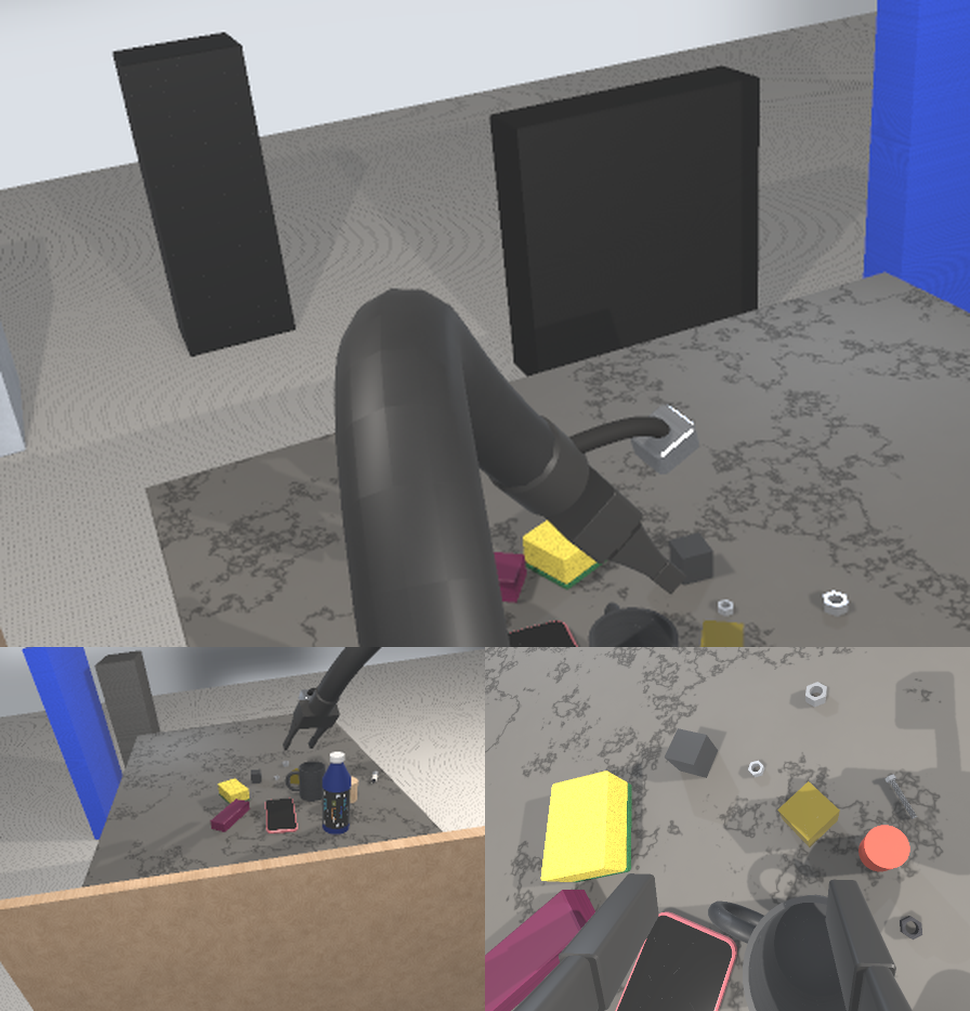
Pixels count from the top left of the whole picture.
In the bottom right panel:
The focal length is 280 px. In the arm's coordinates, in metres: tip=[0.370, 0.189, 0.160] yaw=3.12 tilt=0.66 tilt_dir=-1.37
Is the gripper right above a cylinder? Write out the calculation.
Cylinder: at (884, 848)
Where the gripper would land if lowered straight down: (785, 895)
Error right in the image ≈ 0.070 m
Error up in the image ≈ 0.032 m
Image right, in the arm's axes = (cos(yaw), sin(yaw)) = (cos(3.12), sin(3.12)) = (-1.000, 0.022)
Image up, in the arm's axes = (-sin(yaw), cos(yaw)) = (-0.022, -1.000)
Move = error right · image right + error up · image up = 0.070 · (-1.000, 0.022) + 0.032 · (-0.022, -1.000) = (-0.071, -0.030) m
Target = tip + move = (0.370, 0.189) + (-0.071, -0.030) = (0.299, 0.159) m
Distance to move = √((-0.071)² + (-0.030)²) = 0.077 m
Lined up (within 0.02 m)? 0.077 ≥ 0.02, so no
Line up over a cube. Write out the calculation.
Cube: at (809, 814)
Where the gripper would land if lowered straight down: (785, 895)
Error right in the image ≈ 0.021 m
Error up in the image ≈ 0.056 m
Image right, in the arm's axes = (cos(yaw), sin(yaw)) = (cos(3.12), sin(3.12)) = (-1.000, 0.022)
Image up, in the arm's axes = (-sin(yaw), cos(yaw)) = (-0.022, -1.000)
Move = error right · image right + error up · image up = 0.021 · (-1.000, 0.022) + 0.056 · (-0.022, -1.000) = (-0.022, -0.056) m
Target = tip + move = (0.370, 0.189) + (-0.022, -0.056) = (0.348, 0.133) m
Distance to move = √((-0.022)² + (-0.056)²) = 0.060 m
Lined up already (within 0.02 m)? 0.060 ≥ 0.02, so no
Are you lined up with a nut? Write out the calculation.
Nut: at (917, 925)
Where the gripper would land if lowered straight down: (785, 895)
Error right in the image ≈ 0.092 m
Error up in the image ≈ -0.016 m
Image right, in the arm's axes = (cos(yaw), sin(yaw)) = (cos(3.12), sin(3.12)) = (-1.000, 0.022)
Image up, in the arm's axes = (-sin(yaw), cos(yaw)) = (-0.022, -1.000)
Move = error right · image right + error up · image up = 0.092 · (-1.000, 0.022) + (-0.016) · (-0.022, -1.000) = (-0.092, 0.018) m
Target = tip + move = (0.370, 0.189) + (-0.092, 0.018) = (0.278, 0.207) m
Distance to move = √((-0.092)² + 0.018²) = 0.094 m
Lined up (within 0.02 m)? 0.094 ≥ 0.02, so no
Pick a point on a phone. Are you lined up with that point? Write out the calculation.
Phone: at (673, 988)
Where the gripper would land if lowered straight down: (785, 895)
Error right in the image ≈ -0.081 m
Error up in the image ≈ -0.067 m
Image right, in the arm's axes = (cos(yaw), sin(yaw)) = (cos(3.12), sin(3.12)) = (-1.000, 0.022)
Image up, in the arm's axes = (-sin(yaw), cos(yaw)) = (-0.022, -1.000)
Move = error right · image right + error up · image up = -0.081 · (-1.000, 0.022) + (-0.067) · (-0.022, -1.000) = (0.082, 0.065) m
Target = tip + move = (0.370, 0.189) + (0.082, 0.065) = (0.452, 0.254) m
Distance to move = √(0.082² + 0.065²) = 0.105 m
Lined up (within 0.02 m)? 0.105 ≥ 0.02, so no
